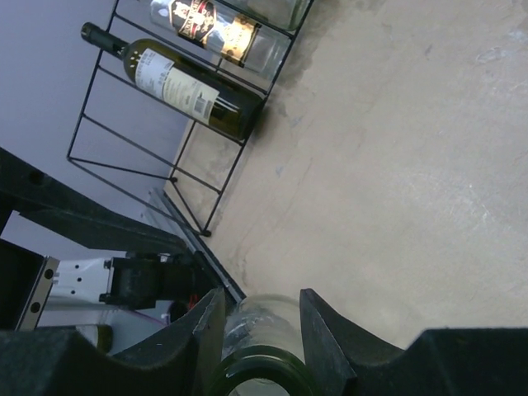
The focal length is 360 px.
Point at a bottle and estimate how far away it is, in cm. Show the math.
Location: (196, 91)
Edge pixels: (82, 31), (255, 122)
Apparent size = sqrt((255 - 82)^2 + (122 - 31)^2) = 195 px
Real size ≈ 29.6 cm
Depth = focal length * real size / apparent size = 360 * 29.6 / 195 = 54.6 cm
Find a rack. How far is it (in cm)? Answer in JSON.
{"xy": [199, 227], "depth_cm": 63.4}
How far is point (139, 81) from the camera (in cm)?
52.1
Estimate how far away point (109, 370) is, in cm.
4.3
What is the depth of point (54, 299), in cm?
48.5
